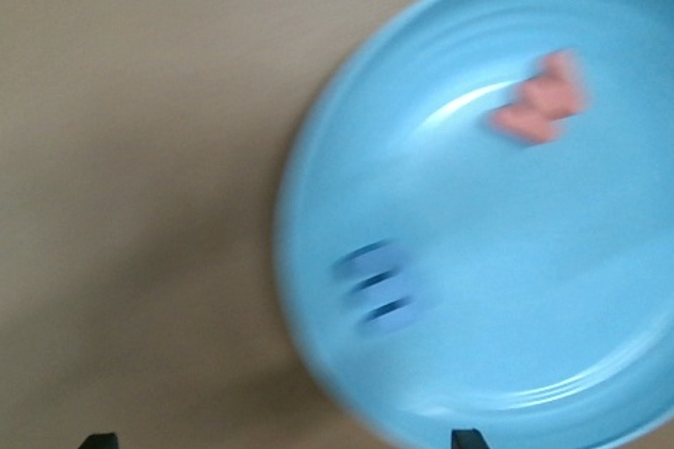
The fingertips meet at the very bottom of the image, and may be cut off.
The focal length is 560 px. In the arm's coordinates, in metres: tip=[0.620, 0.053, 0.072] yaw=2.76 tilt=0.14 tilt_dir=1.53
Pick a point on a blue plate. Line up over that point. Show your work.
Blue plate: pixel (548, 297)
Where the gripper would land: (288, 333)
Gap right in the image ≈ 0.109 m
Gap up in the image ≈ 0.013 m
Image right, in the arm's axes = (cos(yaw), sin(yaw)) = (cos(2.76), sin(2.76)) = (-0.928, 0.372)
Image up, in the arm's axes = (-sin(yaw), cos(yaw)) = (-0.372, -0.928)
Move = gap right · image right + gap up · image up = 0.109 · (-0.928, 0.372) + 0.013 · (-0.372, -0.928) = (-0.106, 0.028) m
Goal = tip + move = (0.620, 0.053) + (-0.106, 0.028) = (0.514, 0.081) m
Length of the move = √((-0.106)² + 0.028²) = 0.110 m
Lined up before moving (within 0.02 m)? 0.110 ≥ 0.02, so no
